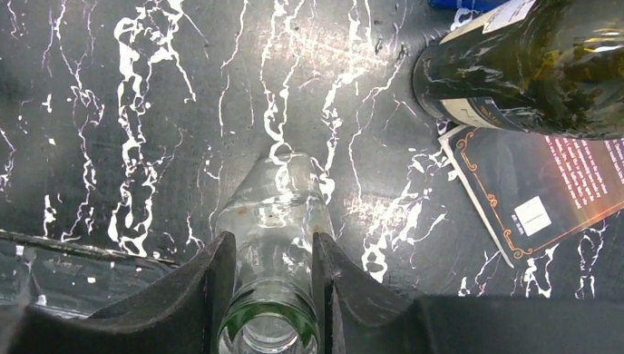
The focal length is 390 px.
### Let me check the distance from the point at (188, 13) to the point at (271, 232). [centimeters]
roughly 25.5 centimeters

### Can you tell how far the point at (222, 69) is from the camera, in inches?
roughly 13.6 inches

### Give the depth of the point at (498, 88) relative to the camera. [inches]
roughly 8.0 inches

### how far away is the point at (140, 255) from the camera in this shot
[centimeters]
roughly 37.4 centimeters

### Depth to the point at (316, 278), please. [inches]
roughly 5.2 inches

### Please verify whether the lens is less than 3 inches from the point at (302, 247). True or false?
false

